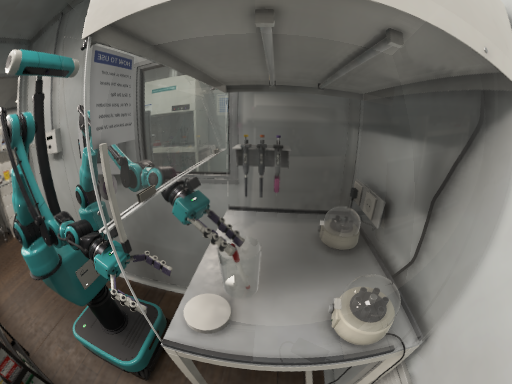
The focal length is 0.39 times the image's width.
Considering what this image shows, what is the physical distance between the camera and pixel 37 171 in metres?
1.226

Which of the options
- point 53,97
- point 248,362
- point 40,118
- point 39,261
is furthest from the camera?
point 53,97

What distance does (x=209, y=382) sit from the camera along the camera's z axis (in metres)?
0.736

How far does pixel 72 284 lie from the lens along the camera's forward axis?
516 mm

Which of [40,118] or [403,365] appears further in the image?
[40,118]

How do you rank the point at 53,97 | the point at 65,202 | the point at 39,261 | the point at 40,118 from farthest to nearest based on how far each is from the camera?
the point at 65,202 > the point at 53,97 > the point at 40,118 > the point at 39,261

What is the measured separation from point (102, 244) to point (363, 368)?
97.5 cm

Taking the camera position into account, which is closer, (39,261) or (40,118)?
(39,261)

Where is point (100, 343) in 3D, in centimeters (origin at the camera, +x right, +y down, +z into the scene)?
(-84.1, 82.0, 63.5)

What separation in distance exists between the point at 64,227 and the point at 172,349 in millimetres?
392

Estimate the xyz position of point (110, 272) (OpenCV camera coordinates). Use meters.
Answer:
(-0.312, 0.173, 0.331)

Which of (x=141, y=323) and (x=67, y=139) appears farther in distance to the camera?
(x=67, y=139)

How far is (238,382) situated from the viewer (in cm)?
75.2

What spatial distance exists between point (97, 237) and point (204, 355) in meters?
0.353

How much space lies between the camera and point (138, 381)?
638 millimetres

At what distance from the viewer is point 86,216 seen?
672 mm

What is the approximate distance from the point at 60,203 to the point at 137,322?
1453 millimetres

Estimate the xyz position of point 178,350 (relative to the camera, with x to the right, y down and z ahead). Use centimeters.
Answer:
(-16.1, 33.0, 30.8)

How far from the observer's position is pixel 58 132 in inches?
40.36

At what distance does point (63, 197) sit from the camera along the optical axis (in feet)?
4.171

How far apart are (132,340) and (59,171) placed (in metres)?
1.527

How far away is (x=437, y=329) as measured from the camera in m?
0.250

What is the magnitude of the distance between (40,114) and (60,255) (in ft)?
1.838
